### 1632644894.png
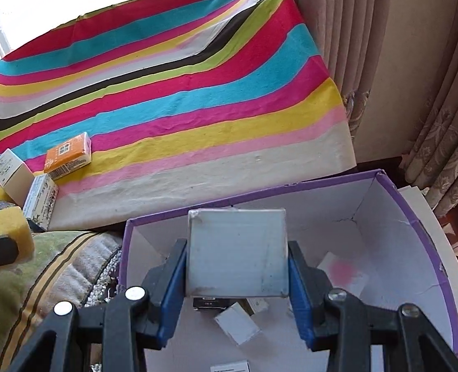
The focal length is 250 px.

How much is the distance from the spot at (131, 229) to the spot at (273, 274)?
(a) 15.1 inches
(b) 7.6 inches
b
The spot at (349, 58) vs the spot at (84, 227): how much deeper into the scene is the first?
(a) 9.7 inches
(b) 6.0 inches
a
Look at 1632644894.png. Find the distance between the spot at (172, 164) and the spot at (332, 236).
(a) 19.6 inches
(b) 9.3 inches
b
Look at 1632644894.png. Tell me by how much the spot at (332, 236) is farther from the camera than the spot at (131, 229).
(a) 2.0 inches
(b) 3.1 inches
b
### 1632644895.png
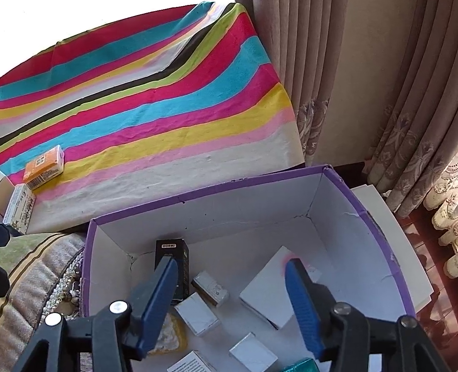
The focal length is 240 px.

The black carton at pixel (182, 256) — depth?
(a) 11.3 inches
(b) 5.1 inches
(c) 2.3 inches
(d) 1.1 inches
a
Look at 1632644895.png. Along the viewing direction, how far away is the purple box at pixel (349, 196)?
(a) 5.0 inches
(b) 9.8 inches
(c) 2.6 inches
b
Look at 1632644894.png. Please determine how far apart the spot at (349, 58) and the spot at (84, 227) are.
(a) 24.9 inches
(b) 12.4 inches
a
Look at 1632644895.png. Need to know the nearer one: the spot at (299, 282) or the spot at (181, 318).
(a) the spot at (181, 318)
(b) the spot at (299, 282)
b
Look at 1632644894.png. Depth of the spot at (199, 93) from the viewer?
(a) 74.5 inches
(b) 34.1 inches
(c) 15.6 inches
c
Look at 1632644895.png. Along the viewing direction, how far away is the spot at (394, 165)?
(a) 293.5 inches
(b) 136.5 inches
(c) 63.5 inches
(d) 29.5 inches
d
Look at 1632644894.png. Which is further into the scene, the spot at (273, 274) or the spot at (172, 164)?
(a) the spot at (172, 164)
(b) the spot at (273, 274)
a
